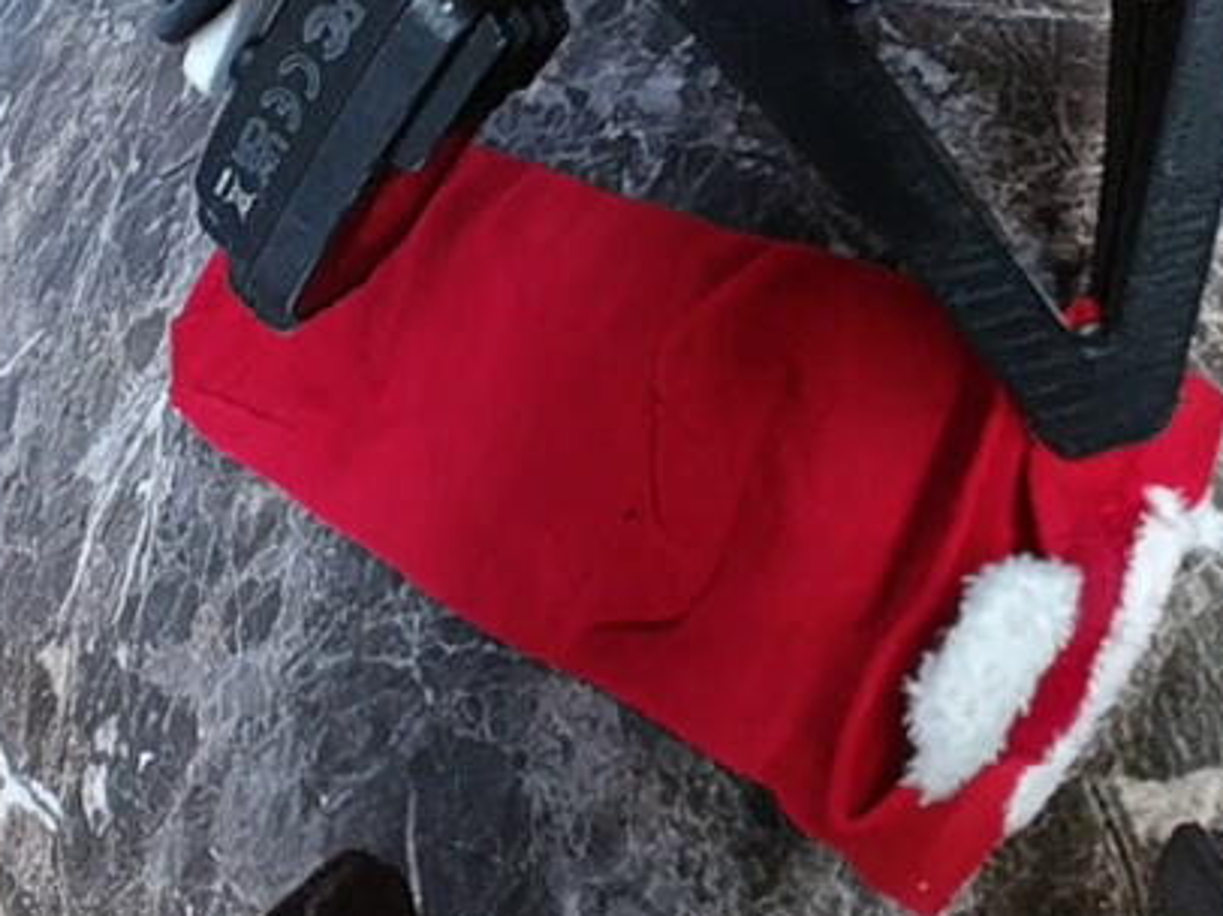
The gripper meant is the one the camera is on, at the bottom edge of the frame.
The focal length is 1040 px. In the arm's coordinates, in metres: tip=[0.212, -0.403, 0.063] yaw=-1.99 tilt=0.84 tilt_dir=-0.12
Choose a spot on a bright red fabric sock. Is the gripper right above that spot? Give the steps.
Bright red fabric sock: at (697, 459)
Going straight down, the gripper lands at: (879, 854)
Gap right in the image ~ -0.028 m
Gap up in the image ~ 0.061 m
Image right, in the arm's axes = (cos(yaw), sin(yaw)) = (cos(-1.99), sin(-1.99)) = (-0.407, -0.913)
Image up, in the arm's axes = (-sin(yaw), cos(yaw)) = (0.913, -0.407)
Move = gap right * image right + gap up * image up = -0.028 * (-0.407, -0.913) + 0.061 * (0.913, -0.407) = (0.067, 0.001) m
Target = tip + move = (0.212, -0.403) + (0.067, 0.001) = (0.279, -0.402) m
Distance to move = sqrt(0.067**2 + 0.001**2) = 0.067 m
Lined up (within 0.02 m)? 0.067 >= 0.02, so no
